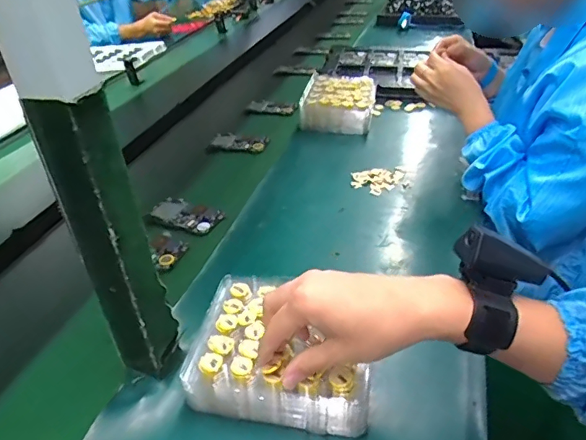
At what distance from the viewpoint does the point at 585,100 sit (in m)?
0.587

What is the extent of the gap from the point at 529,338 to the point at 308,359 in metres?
0.176

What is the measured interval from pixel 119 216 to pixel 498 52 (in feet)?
4.060

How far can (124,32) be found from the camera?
70.70 inches

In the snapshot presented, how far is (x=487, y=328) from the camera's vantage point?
35.9 cm

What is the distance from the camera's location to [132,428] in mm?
451

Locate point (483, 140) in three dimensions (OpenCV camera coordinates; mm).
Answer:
(288, -120, 718)

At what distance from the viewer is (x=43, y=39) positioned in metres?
0.304

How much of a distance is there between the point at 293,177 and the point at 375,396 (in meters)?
0.447

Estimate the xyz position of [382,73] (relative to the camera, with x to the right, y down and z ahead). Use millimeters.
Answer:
(234, -383, 1243)

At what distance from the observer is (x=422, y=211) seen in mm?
743

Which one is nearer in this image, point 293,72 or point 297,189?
point 297,189

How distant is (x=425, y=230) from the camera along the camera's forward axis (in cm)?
71.1

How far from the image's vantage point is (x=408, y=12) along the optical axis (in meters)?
1.625

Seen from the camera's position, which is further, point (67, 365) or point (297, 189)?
point (297, 189)

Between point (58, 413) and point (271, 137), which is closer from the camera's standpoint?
point (58, 413)

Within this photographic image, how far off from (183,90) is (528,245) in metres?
1.319

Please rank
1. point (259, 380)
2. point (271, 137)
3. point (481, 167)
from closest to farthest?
point (259, 380), point (481, 167), point (271, 137)

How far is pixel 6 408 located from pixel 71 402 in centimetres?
6.7

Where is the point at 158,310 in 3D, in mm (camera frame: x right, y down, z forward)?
(-130, 87, 460)

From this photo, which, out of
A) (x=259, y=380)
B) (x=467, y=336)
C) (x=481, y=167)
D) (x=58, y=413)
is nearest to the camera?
(x=467, y=336)

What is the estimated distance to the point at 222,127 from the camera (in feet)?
6.207

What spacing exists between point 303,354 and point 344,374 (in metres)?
0.048
